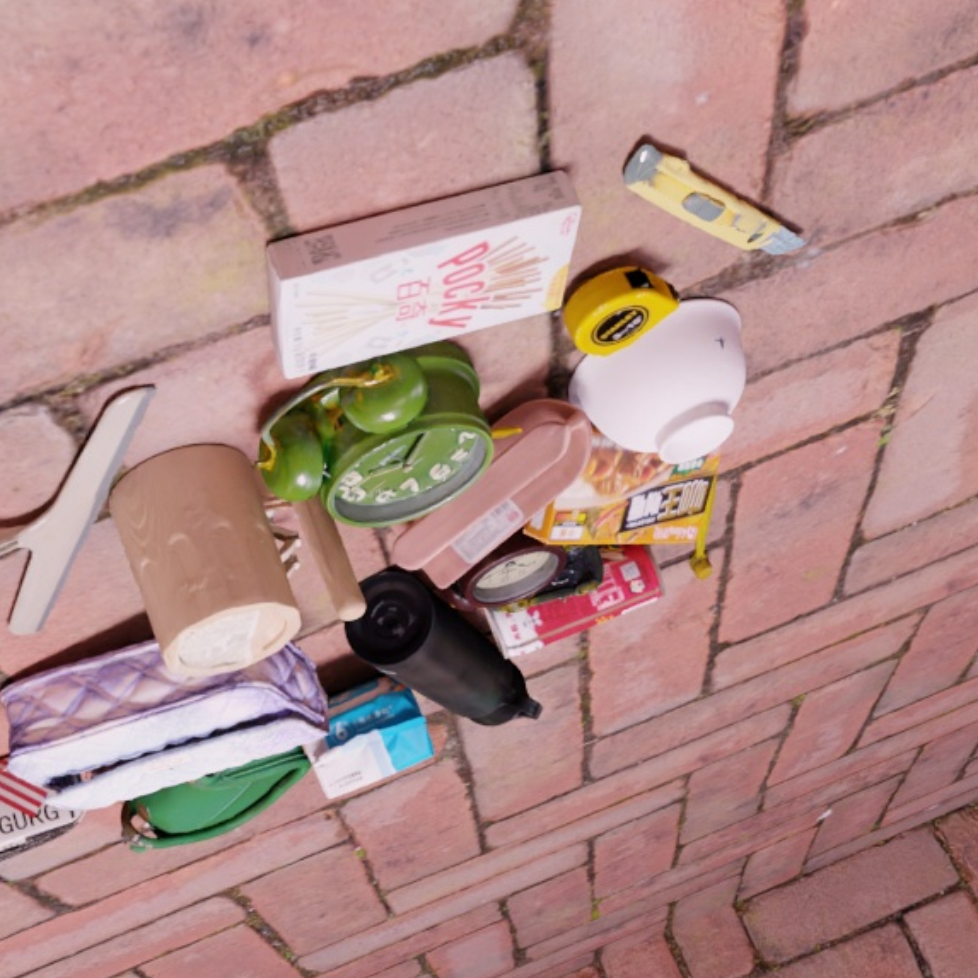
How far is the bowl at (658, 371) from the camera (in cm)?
96.8
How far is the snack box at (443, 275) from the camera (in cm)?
78.9
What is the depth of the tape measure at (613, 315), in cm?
88.2
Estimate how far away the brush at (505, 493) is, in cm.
96.2
